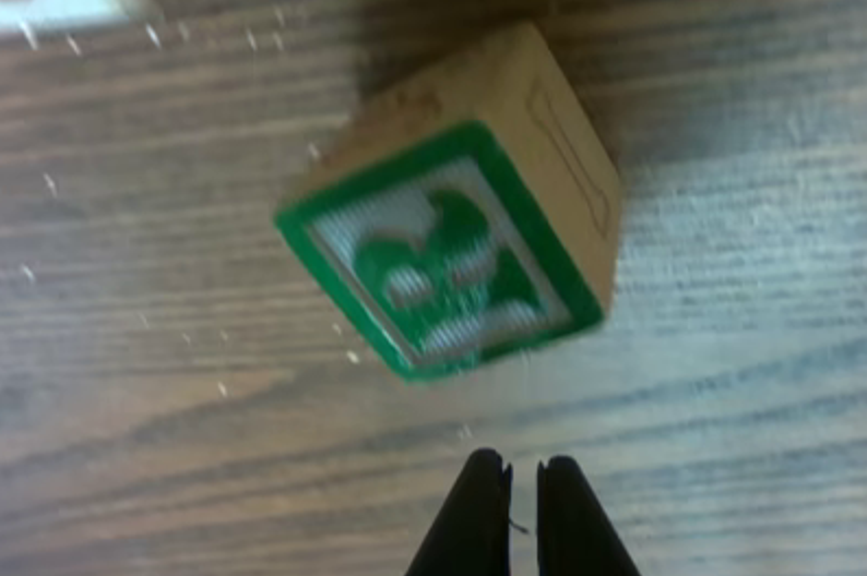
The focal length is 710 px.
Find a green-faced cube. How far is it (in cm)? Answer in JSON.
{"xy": [448, 223], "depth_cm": 7.7}
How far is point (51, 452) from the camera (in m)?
0.17
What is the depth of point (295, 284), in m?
0.13
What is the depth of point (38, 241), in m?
0.13
